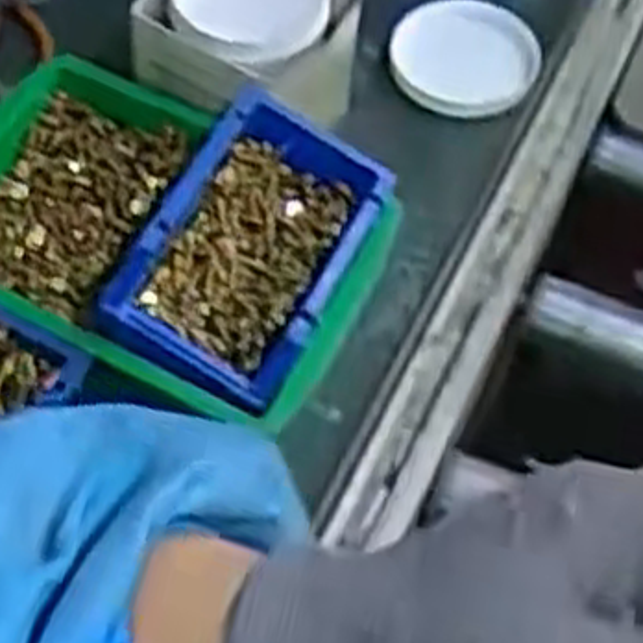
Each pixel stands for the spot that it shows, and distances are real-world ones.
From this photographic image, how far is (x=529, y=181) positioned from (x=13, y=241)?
35.4 cm

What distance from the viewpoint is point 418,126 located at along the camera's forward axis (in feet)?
2.961

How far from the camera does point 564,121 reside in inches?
37.77

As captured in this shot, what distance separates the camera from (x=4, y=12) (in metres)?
0.935

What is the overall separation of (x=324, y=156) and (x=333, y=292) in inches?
3.32

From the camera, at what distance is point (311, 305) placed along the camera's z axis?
27.72 inches

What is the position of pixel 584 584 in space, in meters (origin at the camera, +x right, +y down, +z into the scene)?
(0.055, 0.055, 0.293)

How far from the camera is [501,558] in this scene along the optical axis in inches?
11.61

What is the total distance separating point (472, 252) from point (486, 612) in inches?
24.20

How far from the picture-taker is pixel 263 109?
2.490 feet

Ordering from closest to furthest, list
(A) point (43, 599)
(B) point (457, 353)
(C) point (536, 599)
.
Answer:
1. (C) point (536, 599)
2. (A) point (43, 599)
3. (B) point (457, 353)

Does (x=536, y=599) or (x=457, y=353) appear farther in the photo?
(x=457, y=353)

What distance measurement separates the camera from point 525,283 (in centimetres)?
91.6

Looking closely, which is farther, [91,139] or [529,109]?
[529,109]

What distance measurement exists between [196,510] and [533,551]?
0.100 meters

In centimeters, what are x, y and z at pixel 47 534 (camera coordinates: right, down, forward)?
(-6.9, 5.4, 34.7)

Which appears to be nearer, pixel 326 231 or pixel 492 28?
pixel 326 231

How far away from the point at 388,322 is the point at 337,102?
0.141 meters

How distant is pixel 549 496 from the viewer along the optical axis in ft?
0.979

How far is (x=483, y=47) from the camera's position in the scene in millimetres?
924

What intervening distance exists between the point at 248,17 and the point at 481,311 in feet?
0.773

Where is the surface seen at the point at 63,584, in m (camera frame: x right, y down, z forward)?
(-0.062, 0.063, 0.329)

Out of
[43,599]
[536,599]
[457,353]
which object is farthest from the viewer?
[457,353]
